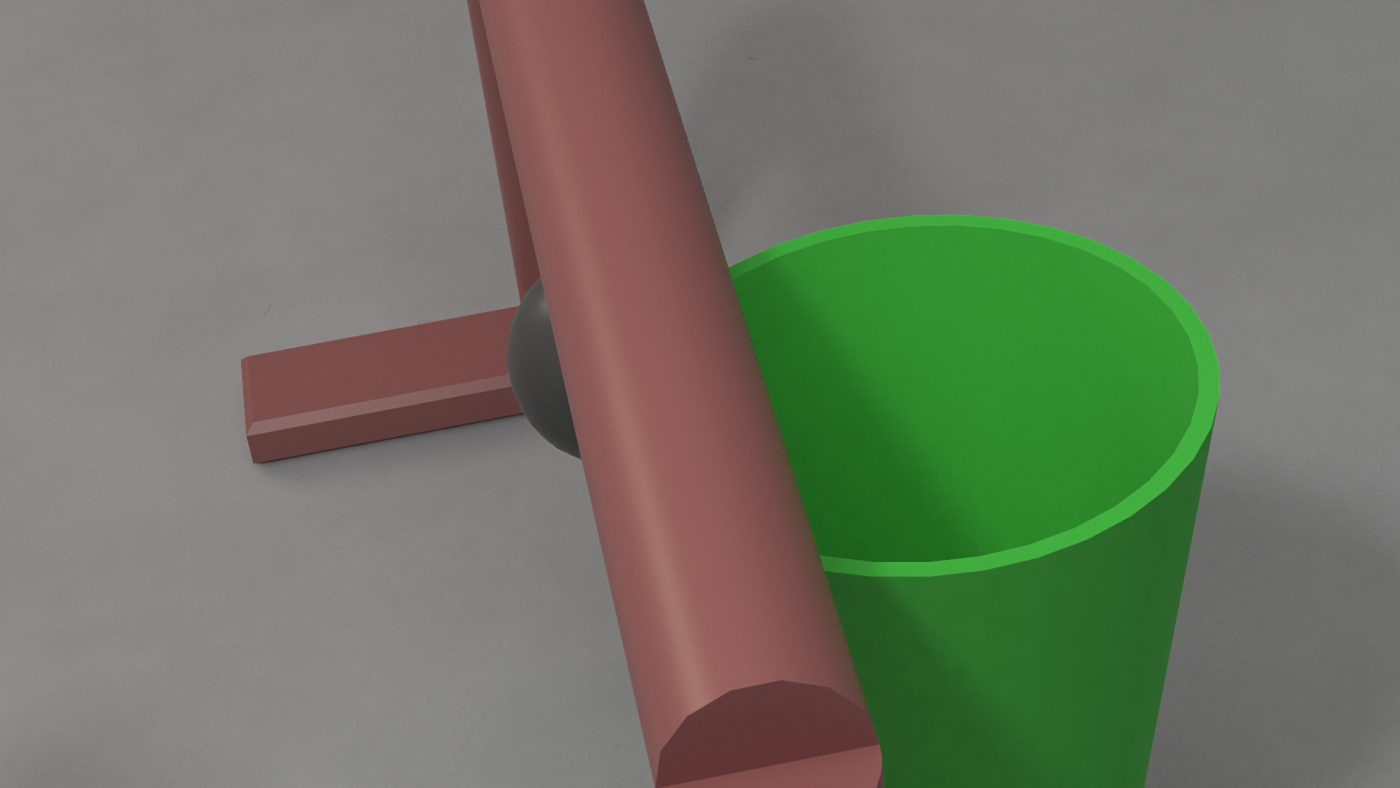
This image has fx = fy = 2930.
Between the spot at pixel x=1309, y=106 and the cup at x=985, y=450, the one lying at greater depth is the spot at pixel x=1309, y=106.
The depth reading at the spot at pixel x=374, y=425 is 0.67 m.
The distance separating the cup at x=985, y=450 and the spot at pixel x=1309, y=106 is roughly 0.29 m.
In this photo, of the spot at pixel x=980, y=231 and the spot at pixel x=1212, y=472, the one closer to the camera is the spot at pixel x=980, y=231.
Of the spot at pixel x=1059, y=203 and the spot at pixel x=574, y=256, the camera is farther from the spot at pixel x=1059, y=203.
